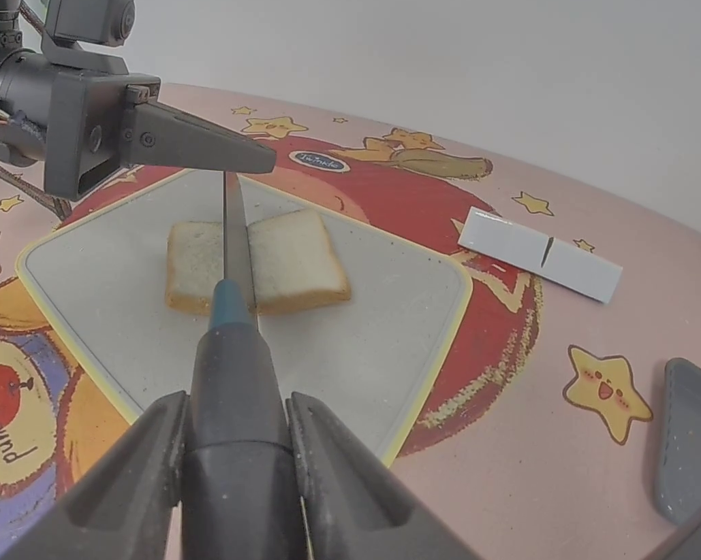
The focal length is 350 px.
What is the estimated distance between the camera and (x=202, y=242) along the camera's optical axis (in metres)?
0.185

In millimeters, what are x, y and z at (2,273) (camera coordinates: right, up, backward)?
(-215, -5, -153)

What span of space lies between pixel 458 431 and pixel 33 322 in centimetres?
21.3

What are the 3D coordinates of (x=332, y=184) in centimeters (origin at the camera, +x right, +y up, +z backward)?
(-1.3, 7.8, -29.0)

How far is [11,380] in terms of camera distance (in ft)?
0.374

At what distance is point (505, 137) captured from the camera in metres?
0.381

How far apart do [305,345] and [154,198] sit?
0.556 ft

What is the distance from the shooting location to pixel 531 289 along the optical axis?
0.740 feet

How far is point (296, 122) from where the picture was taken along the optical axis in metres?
0.395

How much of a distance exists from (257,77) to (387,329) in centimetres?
44.3

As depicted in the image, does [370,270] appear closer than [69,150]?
No

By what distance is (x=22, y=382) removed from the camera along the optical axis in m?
0.115

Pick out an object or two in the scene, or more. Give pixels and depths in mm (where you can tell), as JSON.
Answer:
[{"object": "knife", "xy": [229, 219]}, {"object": "bread", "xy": [290, 262], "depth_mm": 188}]

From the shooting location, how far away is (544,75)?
1.074 feet

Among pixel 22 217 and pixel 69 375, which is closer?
pixel 69 375

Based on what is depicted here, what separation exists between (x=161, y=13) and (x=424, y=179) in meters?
0.534

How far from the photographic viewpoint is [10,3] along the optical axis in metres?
0.077

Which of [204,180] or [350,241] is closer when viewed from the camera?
[350,241]
